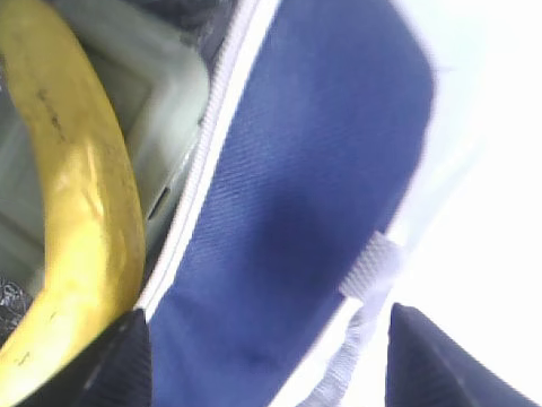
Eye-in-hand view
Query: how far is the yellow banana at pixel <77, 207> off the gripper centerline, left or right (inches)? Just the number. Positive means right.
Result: -2.9
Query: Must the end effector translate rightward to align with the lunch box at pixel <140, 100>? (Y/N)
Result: N.
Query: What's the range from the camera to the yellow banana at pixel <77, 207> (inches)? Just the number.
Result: 8.9
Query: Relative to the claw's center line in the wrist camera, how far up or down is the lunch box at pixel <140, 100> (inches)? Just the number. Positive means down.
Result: -0.8
